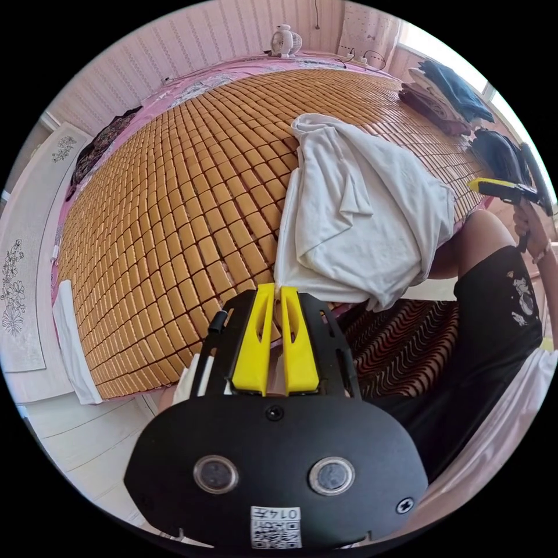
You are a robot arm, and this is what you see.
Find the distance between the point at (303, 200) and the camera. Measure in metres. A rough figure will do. Approx. 0.25 metres.
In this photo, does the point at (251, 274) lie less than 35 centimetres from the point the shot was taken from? Yes.
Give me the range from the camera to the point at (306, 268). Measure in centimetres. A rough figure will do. Approx. 26 centimetres.
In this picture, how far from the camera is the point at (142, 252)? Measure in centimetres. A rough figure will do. Approx. 29 centimetres.
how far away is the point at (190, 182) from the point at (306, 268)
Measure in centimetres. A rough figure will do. Approx. 33 centimetres.
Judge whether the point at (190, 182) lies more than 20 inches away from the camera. No.
